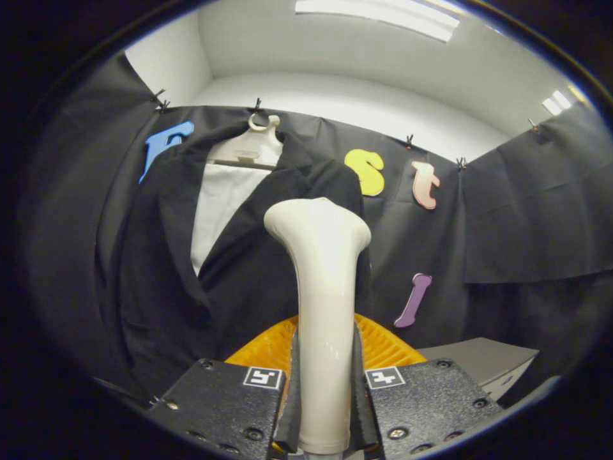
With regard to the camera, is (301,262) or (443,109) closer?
(301,262)

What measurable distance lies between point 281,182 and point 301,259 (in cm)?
18.6

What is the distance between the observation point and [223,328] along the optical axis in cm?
21.9

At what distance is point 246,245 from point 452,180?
3.702 ft

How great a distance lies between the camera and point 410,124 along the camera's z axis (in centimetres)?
108.9

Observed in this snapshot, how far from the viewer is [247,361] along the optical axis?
0.077 metres

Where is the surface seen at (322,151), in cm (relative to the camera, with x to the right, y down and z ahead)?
(5.9, -38.4, 81.4)

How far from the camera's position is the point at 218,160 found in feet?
1.046

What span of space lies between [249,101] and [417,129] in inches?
48.45

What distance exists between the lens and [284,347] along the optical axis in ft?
0.309

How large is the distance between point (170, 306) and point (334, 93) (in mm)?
1649

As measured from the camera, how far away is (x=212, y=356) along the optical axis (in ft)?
0.656

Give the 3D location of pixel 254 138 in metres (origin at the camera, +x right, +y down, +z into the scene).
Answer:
(-0.101, -0.194, 0.339)

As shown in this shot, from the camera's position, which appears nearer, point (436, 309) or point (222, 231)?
point (222, 231)

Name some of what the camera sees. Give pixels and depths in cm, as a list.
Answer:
- jacket (234, 269): 24.7 cm
- steamer (324, 306): 10.9 cm

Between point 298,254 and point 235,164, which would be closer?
point 298,254

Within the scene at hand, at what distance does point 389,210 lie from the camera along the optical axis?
2.689 feet

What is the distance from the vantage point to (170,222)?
0.794 ft
